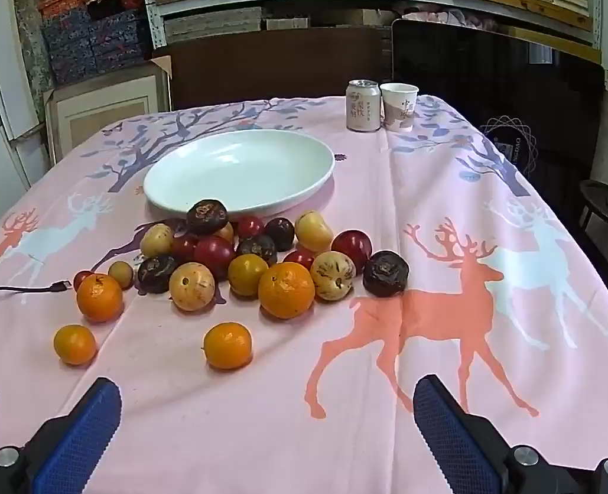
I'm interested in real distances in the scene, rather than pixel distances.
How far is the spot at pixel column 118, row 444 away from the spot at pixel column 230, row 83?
136.2 centimetres

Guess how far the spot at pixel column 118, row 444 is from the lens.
20.0 centimetres

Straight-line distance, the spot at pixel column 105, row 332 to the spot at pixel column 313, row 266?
20.1 centimetres

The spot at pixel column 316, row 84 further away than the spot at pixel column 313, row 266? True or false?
true

